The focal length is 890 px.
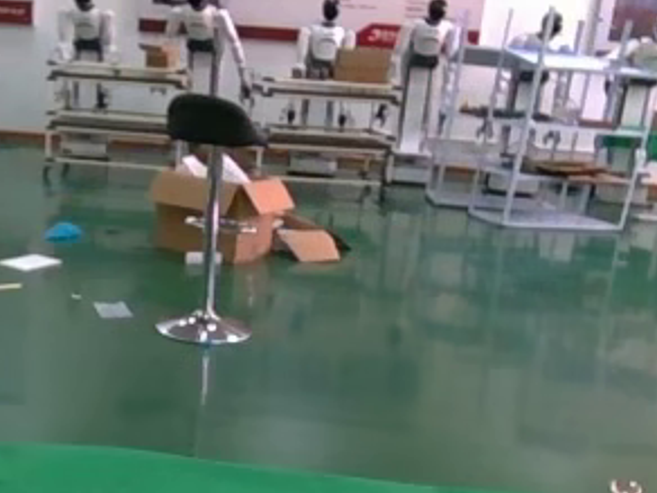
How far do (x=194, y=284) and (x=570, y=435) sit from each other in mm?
1556

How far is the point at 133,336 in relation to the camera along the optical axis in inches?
113.25

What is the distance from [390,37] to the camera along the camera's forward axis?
16.349 feet

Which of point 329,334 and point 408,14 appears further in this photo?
point 408,14

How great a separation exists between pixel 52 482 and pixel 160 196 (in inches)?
132.75

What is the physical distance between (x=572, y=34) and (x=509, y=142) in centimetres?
62.3

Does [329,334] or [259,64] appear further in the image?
[259,64]

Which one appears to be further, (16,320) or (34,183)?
(34,183)

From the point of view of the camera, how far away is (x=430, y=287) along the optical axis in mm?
3650

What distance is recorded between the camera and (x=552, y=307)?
354.6cm

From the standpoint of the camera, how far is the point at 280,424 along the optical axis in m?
2.354

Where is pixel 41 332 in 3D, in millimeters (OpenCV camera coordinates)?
(-958, 282, 2846)

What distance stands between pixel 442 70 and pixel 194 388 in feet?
9.596

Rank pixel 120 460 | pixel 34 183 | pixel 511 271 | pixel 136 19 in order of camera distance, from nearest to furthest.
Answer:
pixel 120 460
pixel 511 271
pixel 34 183
pixel 136 19

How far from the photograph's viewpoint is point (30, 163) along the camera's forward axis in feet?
15.773

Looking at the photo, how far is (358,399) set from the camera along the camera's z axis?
2562 mm

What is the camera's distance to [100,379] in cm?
252.1

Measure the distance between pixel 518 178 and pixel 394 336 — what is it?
209.9 centimetres

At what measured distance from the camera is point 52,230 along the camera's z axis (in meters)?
3.855

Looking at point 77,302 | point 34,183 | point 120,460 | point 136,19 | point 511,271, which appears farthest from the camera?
point 136,19

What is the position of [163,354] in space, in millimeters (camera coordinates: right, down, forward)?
(-523, 341, 2745)

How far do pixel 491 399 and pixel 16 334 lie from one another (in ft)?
4.973

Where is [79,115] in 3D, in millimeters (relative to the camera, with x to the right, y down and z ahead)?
(-1337, -706, 4698)
